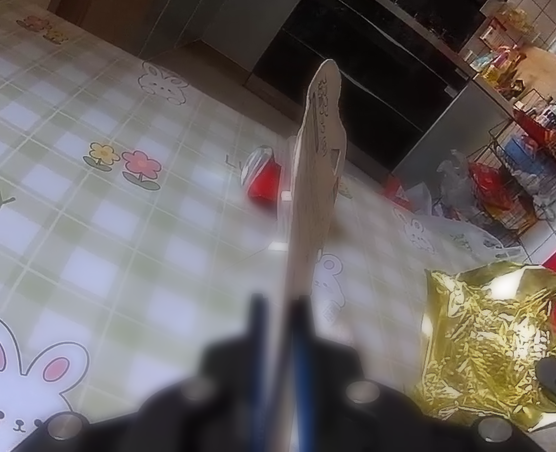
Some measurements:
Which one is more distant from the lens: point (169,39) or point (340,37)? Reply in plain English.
My answer is point (340,37).
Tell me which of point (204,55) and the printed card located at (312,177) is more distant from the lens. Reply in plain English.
point (204,55)
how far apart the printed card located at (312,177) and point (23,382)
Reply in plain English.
That's roughly 19.7 centimetres.
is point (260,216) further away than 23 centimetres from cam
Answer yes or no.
Yes.
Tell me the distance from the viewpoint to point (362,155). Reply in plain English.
Its depth is about 227.1 centimetres.
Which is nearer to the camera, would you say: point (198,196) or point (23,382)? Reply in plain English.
Closer: point (23,382)
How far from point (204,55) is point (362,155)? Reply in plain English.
~98.6 centimetres
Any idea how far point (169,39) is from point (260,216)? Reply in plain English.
Close to 142.5 centimetres.
